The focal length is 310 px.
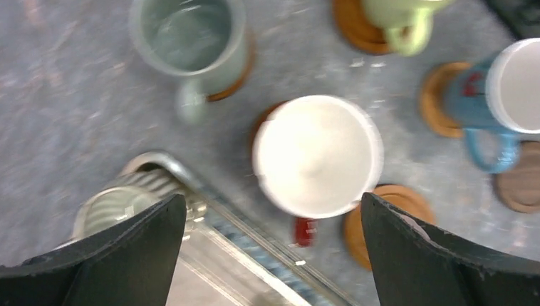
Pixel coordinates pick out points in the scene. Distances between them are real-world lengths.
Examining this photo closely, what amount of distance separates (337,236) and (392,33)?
238mm

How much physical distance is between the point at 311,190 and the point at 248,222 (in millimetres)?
102

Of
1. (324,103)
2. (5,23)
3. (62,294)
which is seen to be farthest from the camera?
(5,23)

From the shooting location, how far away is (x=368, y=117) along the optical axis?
368 mm

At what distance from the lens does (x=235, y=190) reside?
36.6 cm

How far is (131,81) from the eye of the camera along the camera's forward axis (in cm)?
35.9

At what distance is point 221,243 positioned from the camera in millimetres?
367

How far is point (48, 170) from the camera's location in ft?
1.177

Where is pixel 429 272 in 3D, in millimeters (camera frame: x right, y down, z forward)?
(43, 32, 81)

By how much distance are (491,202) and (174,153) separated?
396 mm

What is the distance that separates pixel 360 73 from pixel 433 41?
0.319ft

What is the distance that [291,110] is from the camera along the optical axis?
0.280 m

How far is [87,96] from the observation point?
1.175 feet

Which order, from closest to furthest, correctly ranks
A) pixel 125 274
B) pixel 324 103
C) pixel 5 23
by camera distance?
pixel 125 274, pixel 324 103, pixel 5 23

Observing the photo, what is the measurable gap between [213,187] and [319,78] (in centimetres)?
18.0

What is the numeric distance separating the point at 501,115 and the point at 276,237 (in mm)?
259

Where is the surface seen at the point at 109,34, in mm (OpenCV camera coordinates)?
(-184, -135, 357)

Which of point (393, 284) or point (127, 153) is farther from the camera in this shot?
point (127, 153)

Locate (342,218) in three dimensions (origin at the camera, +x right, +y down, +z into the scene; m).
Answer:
(0.088, 0.080, 0.371)

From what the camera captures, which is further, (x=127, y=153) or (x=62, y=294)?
(x=127, y=153)

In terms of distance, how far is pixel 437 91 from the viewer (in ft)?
1.189

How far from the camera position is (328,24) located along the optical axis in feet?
1.194

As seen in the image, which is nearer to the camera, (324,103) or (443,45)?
(324,103)
